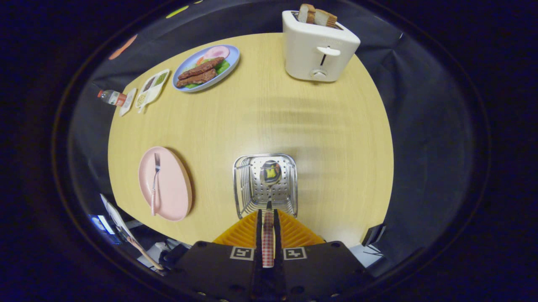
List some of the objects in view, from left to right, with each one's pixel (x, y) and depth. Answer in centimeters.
1. pink oval plate: [173, 196]; 25.9 cm
2. grilled meat: [205, 66]; 24.0 cm
3. grilled meat: [208, 75]; 24.4 cm
4. metal wire basket: [251, 195]; 25.7 cm

